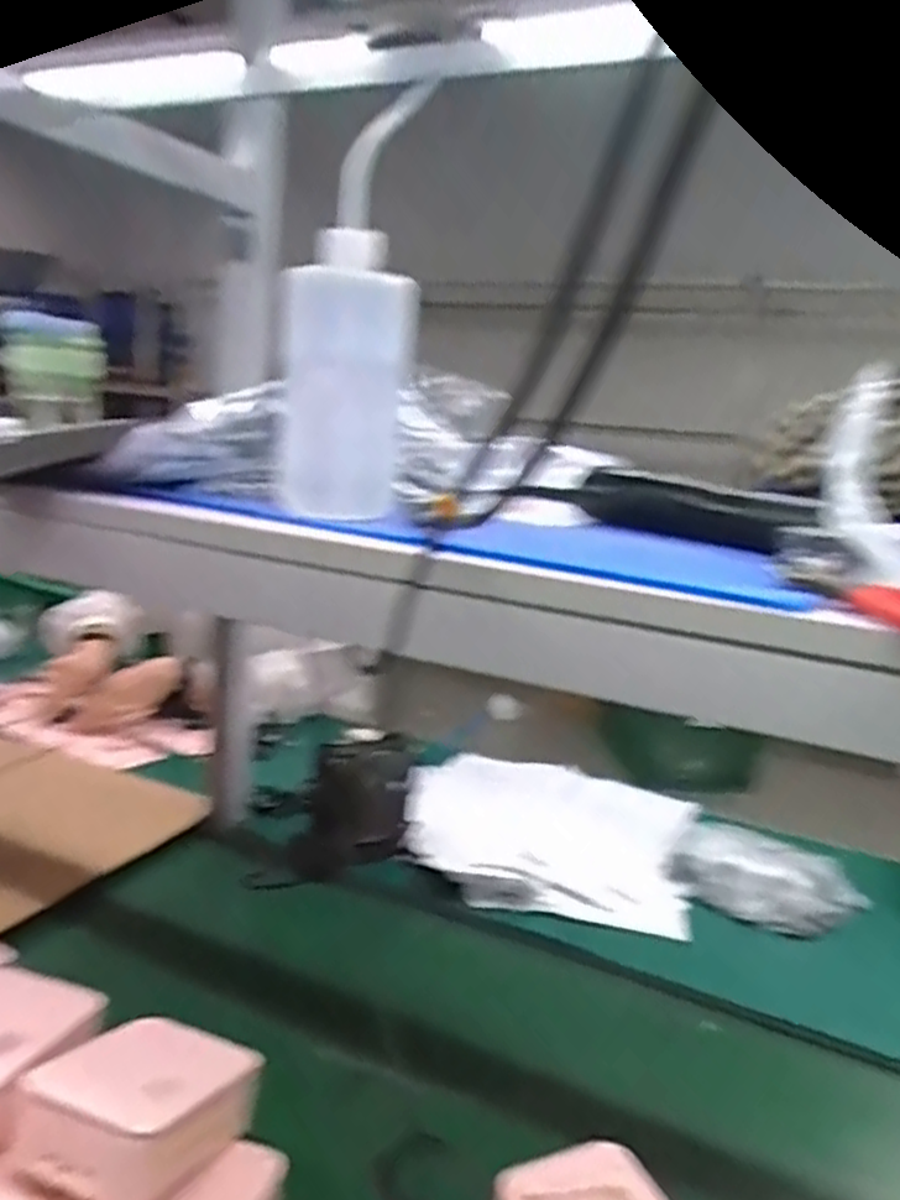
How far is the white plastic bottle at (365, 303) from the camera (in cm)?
55.3
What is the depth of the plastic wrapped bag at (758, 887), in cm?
103.4
